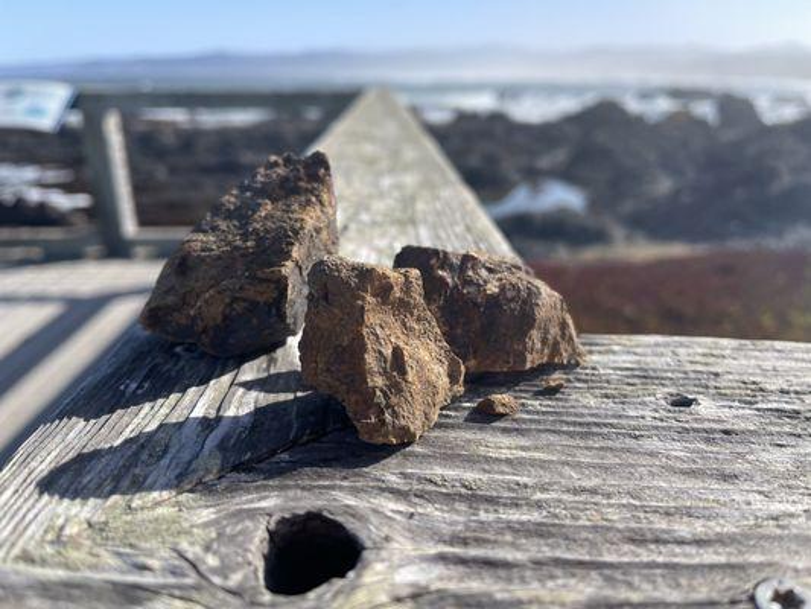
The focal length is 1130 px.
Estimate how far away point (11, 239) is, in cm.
461.4
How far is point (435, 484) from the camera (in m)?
1.754
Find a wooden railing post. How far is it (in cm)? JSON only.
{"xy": [110, 178], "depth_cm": 446.6}
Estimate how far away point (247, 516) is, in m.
1.714
